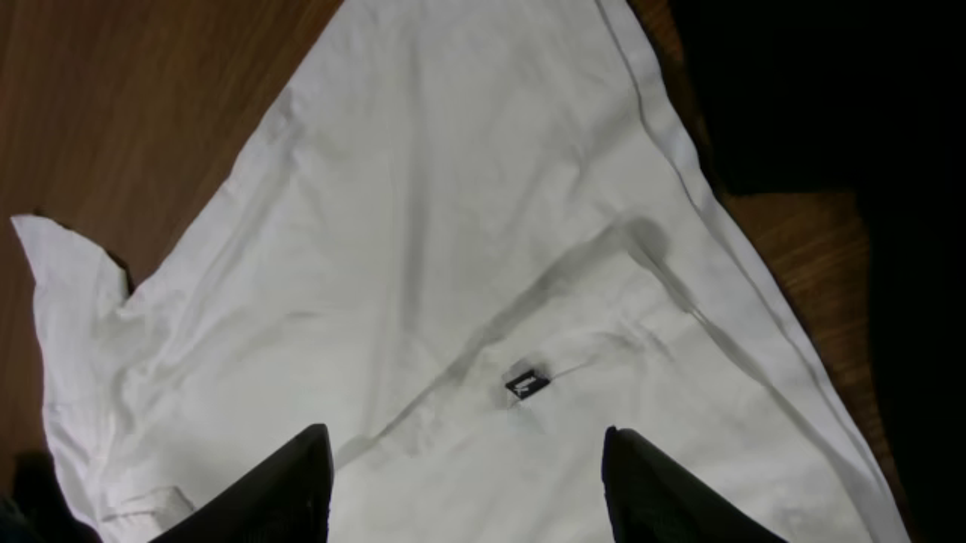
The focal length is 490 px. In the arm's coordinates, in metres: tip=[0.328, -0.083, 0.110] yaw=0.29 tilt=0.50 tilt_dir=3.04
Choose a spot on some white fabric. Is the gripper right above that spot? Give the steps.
White fabric: at (461, 223)
Where the gripper would land: (614, 291)
Error right in the picture ~ -0.072 m
Error up in the picture ~ 0.022 m
Picture right, in the arm's axes = (cos(yaw), sin(yaw)) = (cos(0.29), sin(0.29)) = (0.958, 0.286)
Picture up, in the arm's axes = (-sin(yaw), cos(yaw)) = (-0.286, 0.958)
Move = error right * picture right + error up * picture up = -0.072 * (0.958, 0.286) + 0.022 * (-0.286, 0.958) = (-0.075, 0.000) m
New position = tip + move = (0.328, -0.083) + (-0.075, 0.000) = (0.253, -0.083) m
Length of the move = sqrt((-0.075)**2 + 0.000**2) = 0.075 m
Lined up (within 0.02 m)? 0.075 >= 0.02, so no
